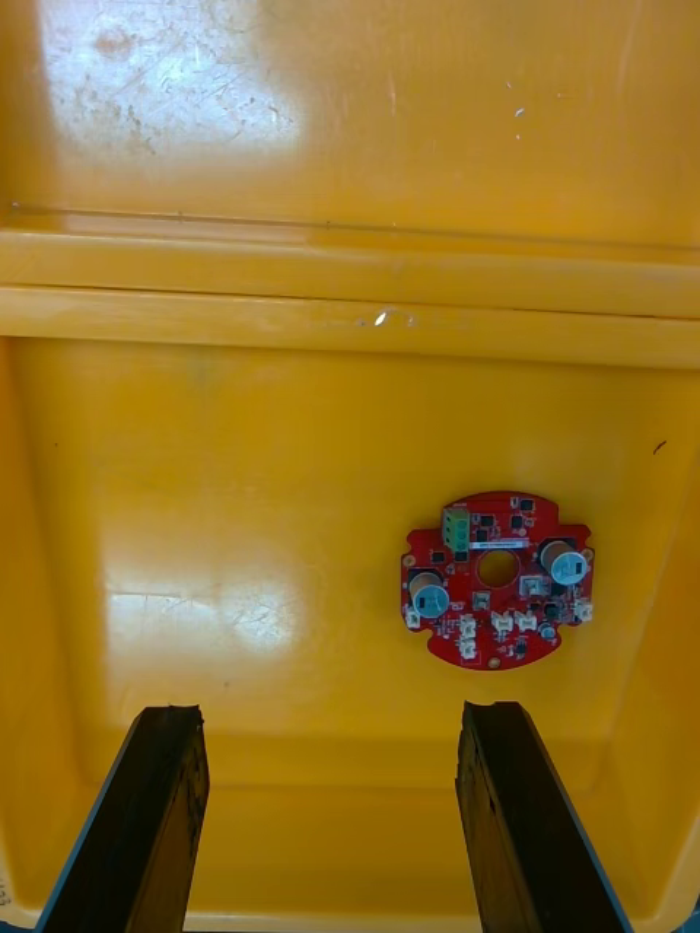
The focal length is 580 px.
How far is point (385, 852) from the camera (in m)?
0.306
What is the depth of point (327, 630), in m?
0.288
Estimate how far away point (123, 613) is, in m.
0.282
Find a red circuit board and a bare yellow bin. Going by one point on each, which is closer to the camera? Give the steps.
Red circuit board: pixel (477, 623), depth: about 27.1 cm
Bare yellow bin: pixel (239, 318), depth: about 17.0 cm
Comparison: 17.0 < 27.1
Answer: bare yellow bin
